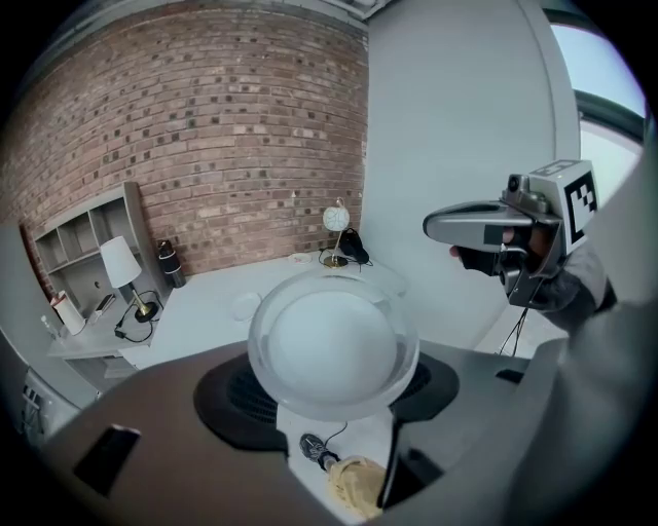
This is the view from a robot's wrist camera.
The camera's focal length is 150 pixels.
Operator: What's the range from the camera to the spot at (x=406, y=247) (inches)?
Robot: 33.2 in
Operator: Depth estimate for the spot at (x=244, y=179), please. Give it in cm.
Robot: 68.8 cm
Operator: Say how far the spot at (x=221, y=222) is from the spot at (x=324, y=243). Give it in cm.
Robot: 67.3 cm
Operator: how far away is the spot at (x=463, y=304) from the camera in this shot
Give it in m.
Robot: 0.585 m
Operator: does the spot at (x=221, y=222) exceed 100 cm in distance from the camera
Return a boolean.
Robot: False
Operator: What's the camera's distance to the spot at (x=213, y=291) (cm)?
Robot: 64.8 cm
